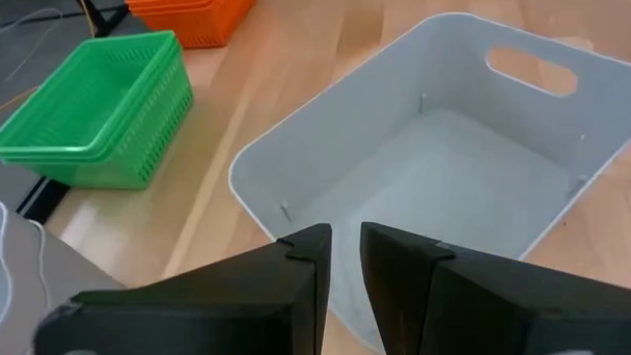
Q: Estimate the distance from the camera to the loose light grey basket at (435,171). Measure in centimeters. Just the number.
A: 26.1
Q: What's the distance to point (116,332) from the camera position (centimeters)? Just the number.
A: 3.6
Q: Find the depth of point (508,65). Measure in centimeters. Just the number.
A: 31.6
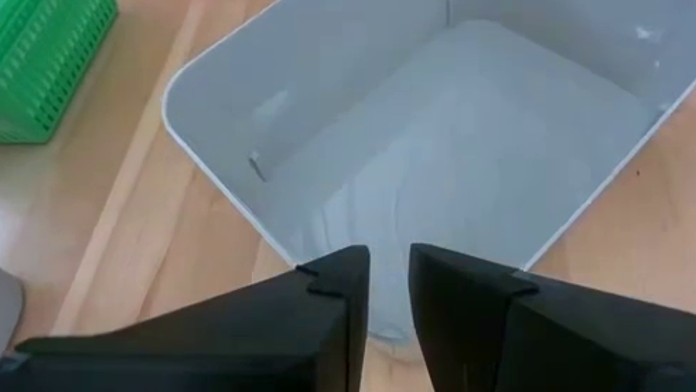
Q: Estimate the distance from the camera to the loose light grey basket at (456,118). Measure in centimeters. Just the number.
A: 25.1
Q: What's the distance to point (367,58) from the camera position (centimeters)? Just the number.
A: 25.1
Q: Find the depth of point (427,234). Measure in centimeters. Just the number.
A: 21.9
